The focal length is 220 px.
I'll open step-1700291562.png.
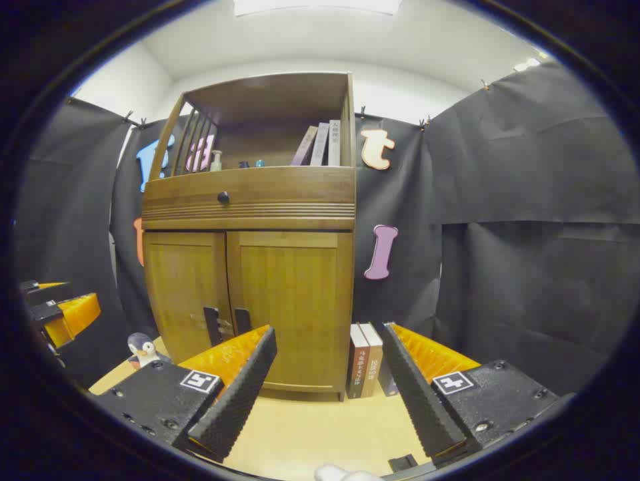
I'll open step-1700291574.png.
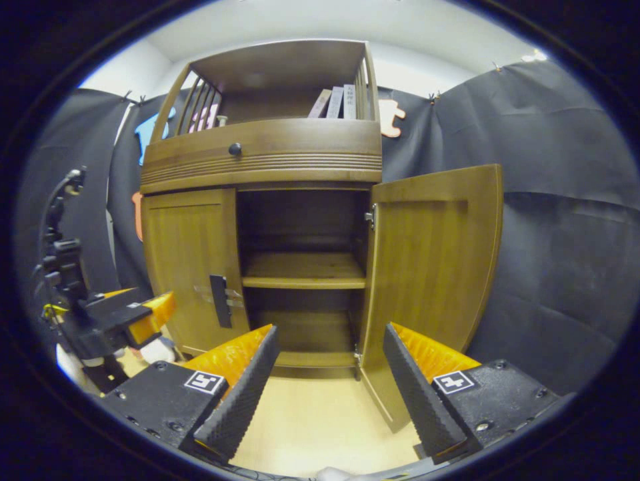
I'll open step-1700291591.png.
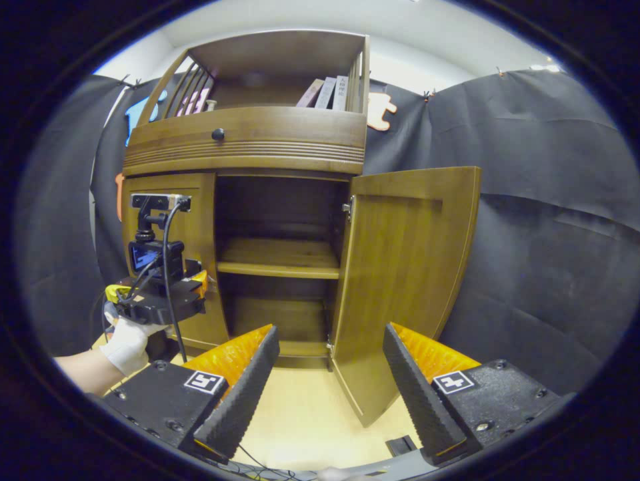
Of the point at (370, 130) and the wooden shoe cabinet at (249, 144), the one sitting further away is the point at (370, 130).
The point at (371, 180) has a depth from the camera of 31.6 centimetres.
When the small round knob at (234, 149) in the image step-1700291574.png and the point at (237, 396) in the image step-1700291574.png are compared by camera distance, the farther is the small round knob at (234, 149) in the image step-1700291574.png.
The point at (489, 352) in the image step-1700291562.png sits 51.2 centimetres from the camera.
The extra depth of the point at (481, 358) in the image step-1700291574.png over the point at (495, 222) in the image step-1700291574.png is 46.0 centimetres.
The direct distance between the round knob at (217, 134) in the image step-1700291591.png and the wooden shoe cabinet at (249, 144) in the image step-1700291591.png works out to 6.9 centimetres.
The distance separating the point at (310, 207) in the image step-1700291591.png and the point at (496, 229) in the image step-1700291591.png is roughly 70.8 centimetres.
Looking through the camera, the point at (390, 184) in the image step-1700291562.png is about 102.4 centimetres away.
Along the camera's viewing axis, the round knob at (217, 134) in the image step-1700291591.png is 32.4 centimetres out.
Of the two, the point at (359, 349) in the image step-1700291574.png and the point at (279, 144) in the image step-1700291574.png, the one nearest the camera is the point at (279, 144) in the image step-1700291574.png.
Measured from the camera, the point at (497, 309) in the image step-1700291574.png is 57.6 centimetres away.
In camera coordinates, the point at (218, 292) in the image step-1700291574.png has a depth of 39.7 centimetres.
